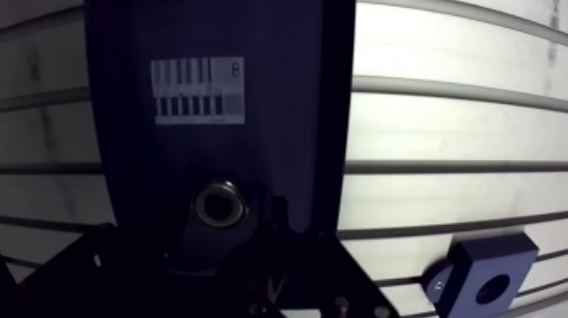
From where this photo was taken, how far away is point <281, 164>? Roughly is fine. Roughly 0.18m.
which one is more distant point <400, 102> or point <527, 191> Point <527, 191>.
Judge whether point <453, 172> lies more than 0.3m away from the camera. No.
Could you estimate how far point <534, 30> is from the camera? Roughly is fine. Roughly 0.15m.
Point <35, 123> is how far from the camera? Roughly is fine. Roughly 0.17m.
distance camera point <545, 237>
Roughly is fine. Roughly 0.22m.
